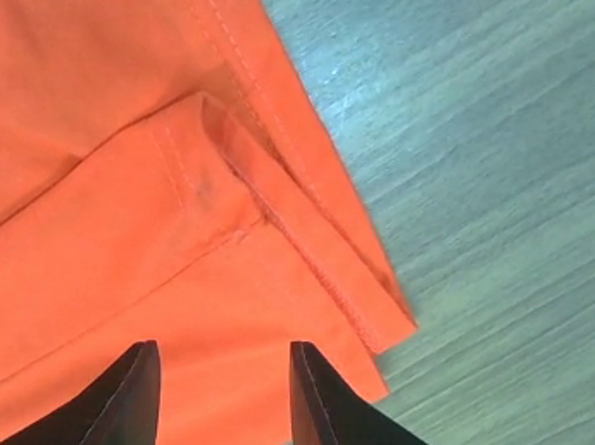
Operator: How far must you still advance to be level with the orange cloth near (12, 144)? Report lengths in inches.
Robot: Around 3.2 in to go.
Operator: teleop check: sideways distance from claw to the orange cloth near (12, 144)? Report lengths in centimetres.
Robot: Estimate: 6.5 cm to the left.
